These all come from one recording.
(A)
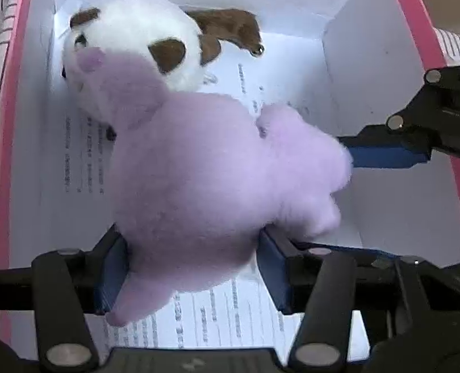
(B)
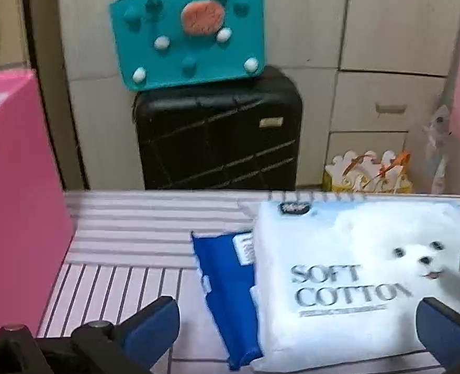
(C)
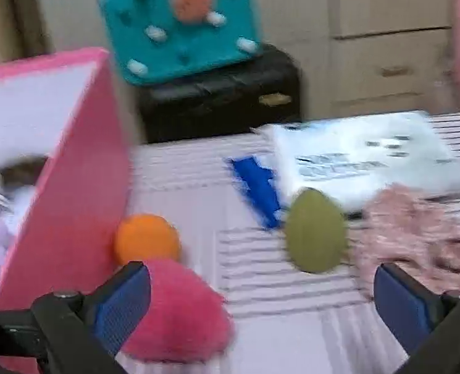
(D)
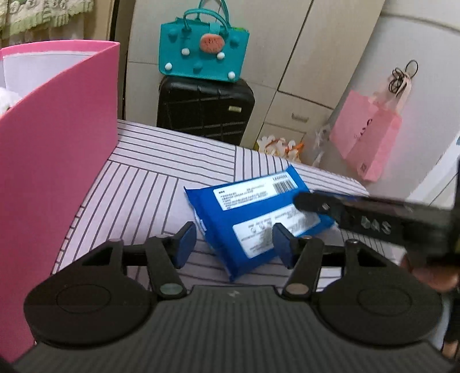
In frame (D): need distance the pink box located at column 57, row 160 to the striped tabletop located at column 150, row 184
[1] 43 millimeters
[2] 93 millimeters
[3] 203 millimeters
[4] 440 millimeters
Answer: [2] 93 millimeters
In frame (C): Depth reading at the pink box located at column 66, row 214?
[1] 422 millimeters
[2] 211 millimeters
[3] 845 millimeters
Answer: [2] 211 millimeters
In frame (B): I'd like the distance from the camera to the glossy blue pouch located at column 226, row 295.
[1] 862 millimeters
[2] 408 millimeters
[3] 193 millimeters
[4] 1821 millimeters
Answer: [3] 193 millimeters
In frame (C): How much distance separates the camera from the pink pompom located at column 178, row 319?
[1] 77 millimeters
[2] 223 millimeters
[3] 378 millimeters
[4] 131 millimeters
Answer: [2] 223 millimeters
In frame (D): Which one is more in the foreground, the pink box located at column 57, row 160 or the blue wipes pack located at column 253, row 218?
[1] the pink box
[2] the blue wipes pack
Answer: [1] the pink box
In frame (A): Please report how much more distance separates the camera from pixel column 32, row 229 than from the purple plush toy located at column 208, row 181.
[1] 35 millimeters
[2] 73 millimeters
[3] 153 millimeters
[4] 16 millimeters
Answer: [1] 35 millimeters
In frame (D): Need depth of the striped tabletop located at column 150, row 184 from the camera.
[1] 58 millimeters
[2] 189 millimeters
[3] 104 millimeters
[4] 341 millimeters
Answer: [2] 189 millimeters
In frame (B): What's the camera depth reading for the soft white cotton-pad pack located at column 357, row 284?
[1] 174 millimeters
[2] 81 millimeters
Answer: [1] 174 millimeters
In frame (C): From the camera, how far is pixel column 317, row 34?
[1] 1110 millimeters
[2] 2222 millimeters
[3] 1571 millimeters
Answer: [1] 1110 millimeters
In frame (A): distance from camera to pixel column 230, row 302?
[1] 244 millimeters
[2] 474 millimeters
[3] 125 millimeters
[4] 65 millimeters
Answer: [1] 244 millimeters
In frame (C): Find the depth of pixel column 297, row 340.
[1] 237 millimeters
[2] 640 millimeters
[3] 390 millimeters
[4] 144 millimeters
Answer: [1] 237 millimeters
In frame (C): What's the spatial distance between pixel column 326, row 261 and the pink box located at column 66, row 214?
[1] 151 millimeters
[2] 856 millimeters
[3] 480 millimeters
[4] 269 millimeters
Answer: [1] 151 millimeters
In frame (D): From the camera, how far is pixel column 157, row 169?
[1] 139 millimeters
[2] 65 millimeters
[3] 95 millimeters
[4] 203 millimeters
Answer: [4] 203 millimeters
